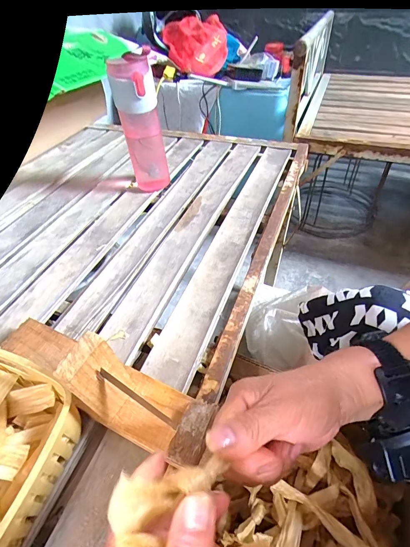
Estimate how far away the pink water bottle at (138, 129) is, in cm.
56.9
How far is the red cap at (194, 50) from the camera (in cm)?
114.5
